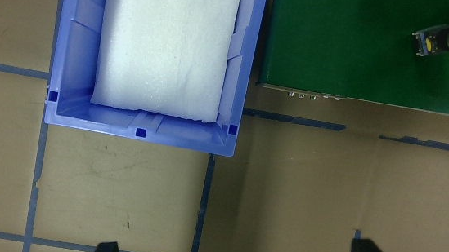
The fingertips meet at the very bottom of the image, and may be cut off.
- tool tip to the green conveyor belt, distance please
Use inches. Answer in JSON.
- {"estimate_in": 14.8}
